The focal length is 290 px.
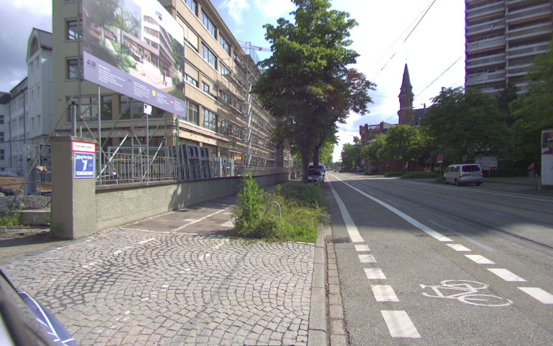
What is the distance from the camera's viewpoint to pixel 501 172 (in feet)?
128

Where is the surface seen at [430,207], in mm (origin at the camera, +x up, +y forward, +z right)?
(-1234, 10309, 5666)

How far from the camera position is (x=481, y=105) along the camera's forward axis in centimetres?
3197

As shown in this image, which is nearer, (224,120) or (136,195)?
(136,195)

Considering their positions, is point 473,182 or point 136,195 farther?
point 473,182

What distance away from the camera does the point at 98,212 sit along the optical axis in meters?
6.29

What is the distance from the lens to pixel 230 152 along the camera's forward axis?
38.9 meters

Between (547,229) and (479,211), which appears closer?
(547,229)

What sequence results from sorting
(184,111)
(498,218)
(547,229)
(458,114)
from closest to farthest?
(547,229) → (498,218) → (184,111) → (458,114)

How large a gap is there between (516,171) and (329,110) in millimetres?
36990

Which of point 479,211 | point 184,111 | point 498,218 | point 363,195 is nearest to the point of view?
point 498,218

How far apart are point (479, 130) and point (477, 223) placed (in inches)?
1299

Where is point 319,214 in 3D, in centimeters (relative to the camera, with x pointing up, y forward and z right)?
(-110, 760, 125)

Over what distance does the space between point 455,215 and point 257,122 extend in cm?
5547

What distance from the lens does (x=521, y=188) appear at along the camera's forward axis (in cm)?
2167

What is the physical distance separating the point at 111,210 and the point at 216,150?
32.4m

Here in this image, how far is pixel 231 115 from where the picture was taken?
44071 mm

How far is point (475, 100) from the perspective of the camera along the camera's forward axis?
104 ft

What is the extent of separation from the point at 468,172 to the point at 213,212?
81.9ft

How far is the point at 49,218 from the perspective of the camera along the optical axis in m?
5.59

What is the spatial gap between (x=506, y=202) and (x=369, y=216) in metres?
7.17

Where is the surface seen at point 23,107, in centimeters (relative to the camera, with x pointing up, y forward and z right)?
(1313, 6024, -5212)

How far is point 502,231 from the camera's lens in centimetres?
609
